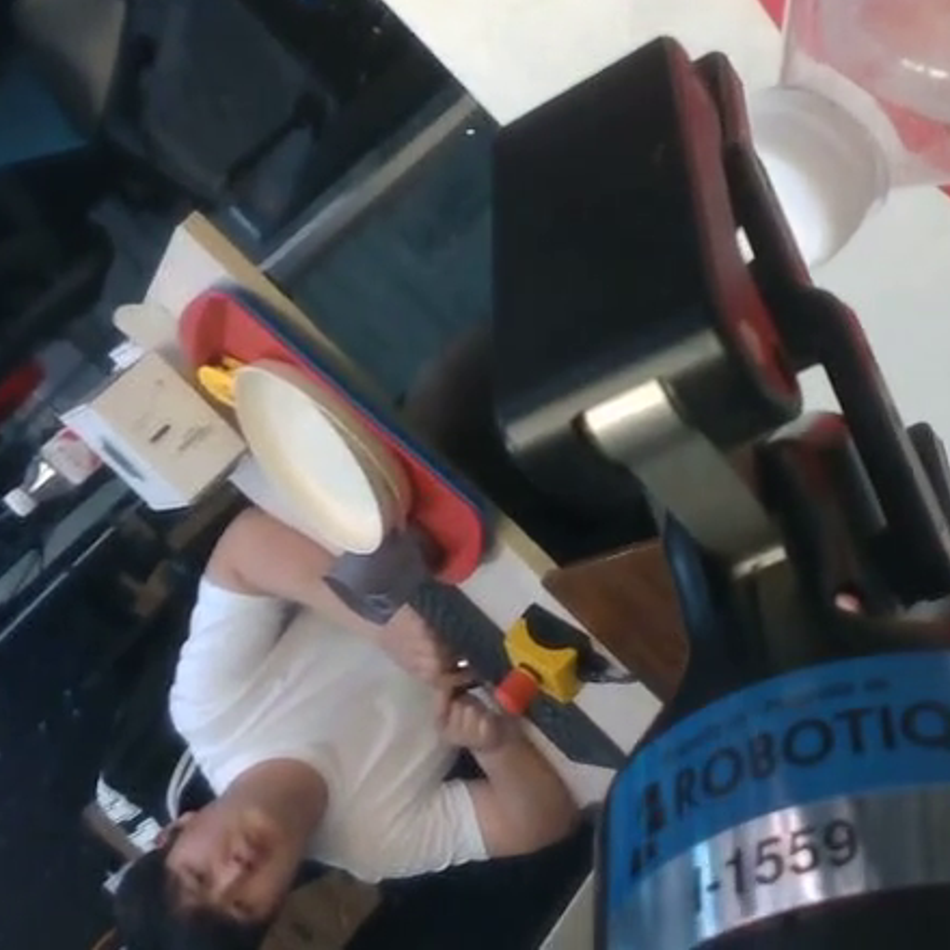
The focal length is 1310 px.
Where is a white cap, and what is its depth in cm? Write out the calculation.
Pixel: (825, 167)
Edge pixels: (792, 89), (854, 229)
Apparent span = √((854 - 792)² + (229 - 89)²) = 153 px
Actual span ≈ 3.0 cm
Distance from the camera = focal length × actual span / apparent span = 1310 × 3.0 / 153 = 25.7 cm
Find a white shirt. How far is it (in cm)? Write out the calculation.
Pixel: (275, 681)
Edge pixels: (184, 646), (482, 841)
Apparent span = √((482 - 184)² + (841 - 646)²) = 356 px
Actual span ≈ 50.9 cm
Distance from the camera = focal length × actual span / apparent span = 1310 × 50.9 / 356 = 187.3 cm
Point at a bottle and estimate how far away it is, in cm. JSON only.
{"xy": [946, 33], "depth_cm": 26.2}
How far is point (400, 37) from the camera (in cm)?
149.6
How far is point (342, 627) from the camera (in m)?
1.911
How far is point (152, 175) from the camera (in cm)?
296.4
